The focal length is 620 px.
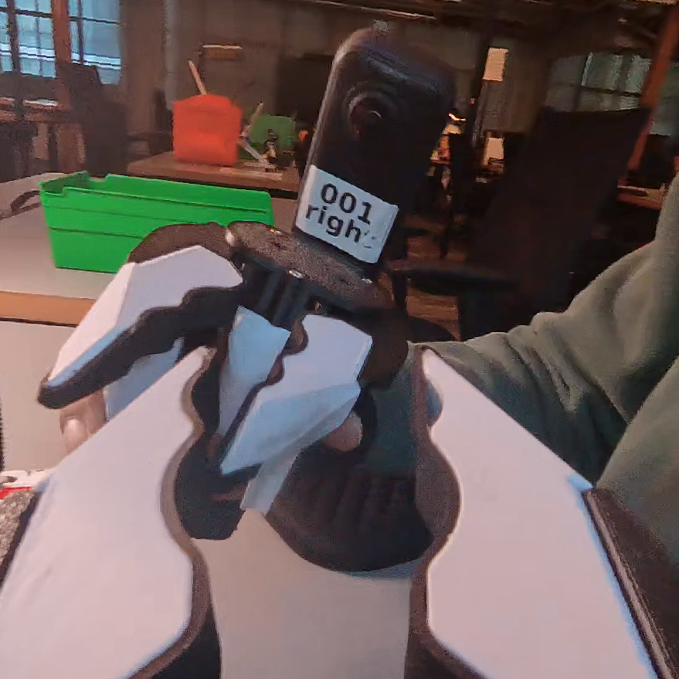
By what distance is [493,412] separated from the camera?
4.43 inches

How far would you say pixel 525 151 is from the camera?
1536mm

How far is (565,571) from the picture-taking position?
7.8 cm

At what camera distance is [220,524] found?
0.186 metres

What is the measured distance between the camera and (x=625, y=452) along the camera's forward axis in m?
0.295

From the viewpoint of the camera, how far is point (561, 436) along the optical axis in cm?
42.0

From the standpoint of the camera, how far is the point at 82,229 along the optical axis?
802 millimetres

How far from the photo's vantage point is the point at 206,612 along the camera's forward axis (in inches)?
2.85
